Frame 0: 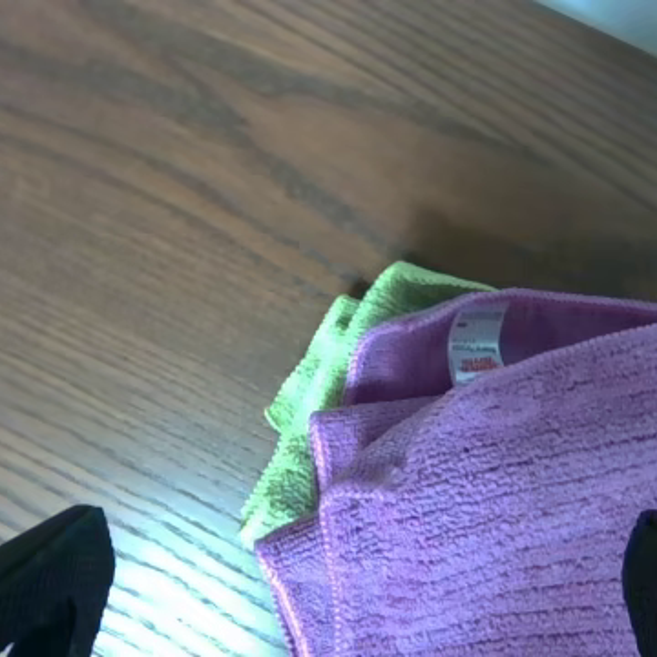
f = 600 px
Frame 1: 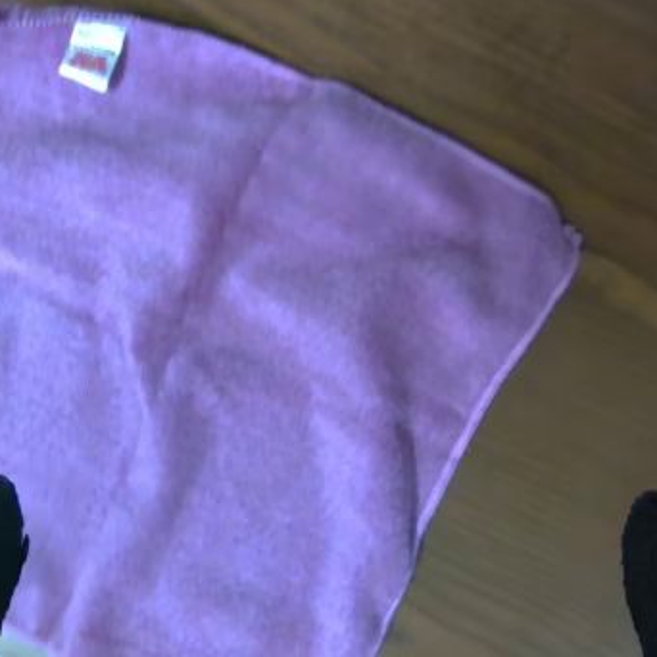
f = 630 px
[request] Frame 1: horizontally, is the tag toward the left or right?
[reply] left
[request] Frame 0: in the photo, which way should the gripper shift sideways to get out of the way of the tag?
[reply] left
